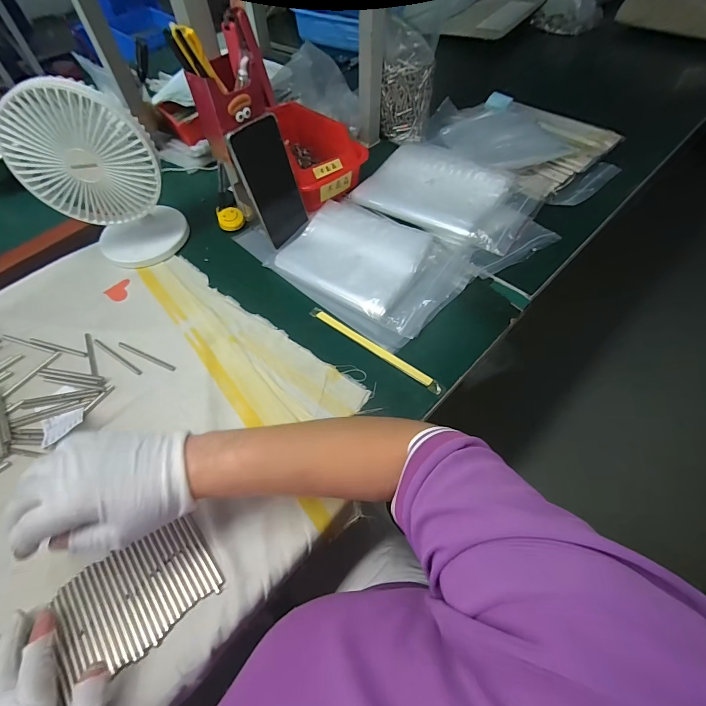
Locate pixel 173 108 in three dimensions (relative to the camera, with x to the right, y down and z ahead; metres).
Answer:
(-0.344, -0.466, 0.693)

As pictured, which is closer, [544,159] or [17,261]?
[17,261]

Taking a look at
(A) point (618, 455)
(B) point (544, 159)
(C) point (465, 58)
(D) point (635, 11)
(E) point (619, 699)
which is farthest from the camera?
(A) point (618, 455)

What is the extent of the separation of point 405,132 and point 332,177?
216 millimetres

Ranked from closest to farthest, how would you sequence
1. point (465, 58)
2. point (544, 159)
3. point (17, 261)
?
point (17, 261) → point (544, 159) → point (465, 58)

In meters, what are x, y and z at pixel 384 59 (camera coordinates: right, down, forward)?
(0.053, -0.493, 0.623)

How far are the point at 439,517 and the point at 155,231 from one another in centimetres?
57.5

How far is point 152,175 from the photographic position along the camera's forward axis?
0.47 meters

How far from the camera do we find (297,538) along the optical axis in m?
0.34

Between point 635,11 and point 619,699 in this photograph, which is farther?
point 635,11

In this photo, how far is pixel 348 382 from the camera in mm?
429

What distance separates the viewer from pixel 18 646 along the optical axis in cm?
28.1

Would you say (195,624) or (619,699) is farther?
(195,624)

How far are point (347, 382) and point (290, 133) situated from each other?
50.3 centimetres

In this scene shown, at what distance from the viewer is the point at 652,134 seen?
1159 mm

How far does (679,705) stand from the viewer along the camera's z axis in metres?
0.12

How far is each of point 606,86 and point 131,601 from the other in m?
1.63

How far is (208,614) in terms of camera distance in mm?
313

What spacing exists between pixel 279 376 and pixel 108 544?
230mm

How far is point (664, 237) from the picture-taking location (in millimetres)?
1551

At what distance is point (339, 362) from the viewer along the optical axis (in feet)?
1.47

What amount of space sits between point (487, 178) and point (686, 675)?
582mm

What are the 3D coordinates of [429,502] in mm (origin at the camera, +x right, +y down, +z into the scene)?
(52, 103, 248)
